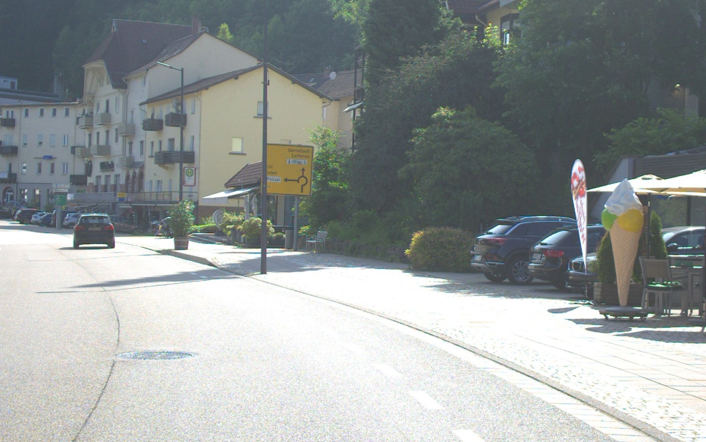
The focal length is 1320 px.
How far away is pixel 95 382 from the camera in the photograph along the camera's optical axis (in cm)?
1171

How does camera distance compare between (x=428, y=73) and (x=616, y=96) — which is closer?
(x=616, y=96)

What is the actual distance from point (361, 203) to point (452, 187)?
1140cm

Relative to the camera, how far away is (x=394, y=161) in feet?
146

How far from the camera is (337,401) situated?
1054cm

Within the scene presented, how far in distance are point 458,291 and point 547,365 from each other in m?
13.8

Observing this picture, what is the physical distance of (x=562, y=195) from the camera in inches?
1608

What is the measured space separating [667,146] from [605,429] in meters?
26.3

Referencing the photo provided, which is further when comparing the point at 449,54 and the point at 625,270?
the point at 449,54

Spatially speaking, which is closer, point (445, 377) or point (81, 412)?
point (81, 412)

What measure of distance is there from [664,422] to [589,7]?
3216 centimetres

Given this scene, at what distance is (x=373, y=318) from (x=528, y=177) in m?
21.9

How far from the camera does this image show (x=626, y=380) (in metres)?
12.0

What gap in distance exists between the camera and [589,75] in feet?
133

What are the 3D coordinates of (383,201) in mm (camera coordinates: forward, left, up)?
(50640, -1146, 752)

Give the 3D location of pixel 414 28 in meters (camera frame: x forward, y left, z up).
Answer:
(53.09, -2.47, 7.67)

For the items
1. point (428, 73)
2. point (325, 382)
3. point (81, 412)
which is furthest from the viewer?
point (428, 73)

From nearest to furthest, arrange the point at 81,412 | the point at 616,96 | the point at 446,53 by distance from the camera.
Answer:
the point at 81,412 → the point at 616,96 → the point at 446,53

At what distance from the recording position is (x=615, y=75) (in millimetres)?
40212

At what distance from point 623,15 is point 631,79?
6.41ft

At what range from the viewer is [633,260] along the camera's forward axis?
1941 cm

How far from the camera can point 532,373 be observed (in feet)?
40.8

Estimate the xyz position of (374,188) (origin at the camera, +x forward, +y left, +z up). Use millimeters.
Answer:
(51252, -848, 1246)
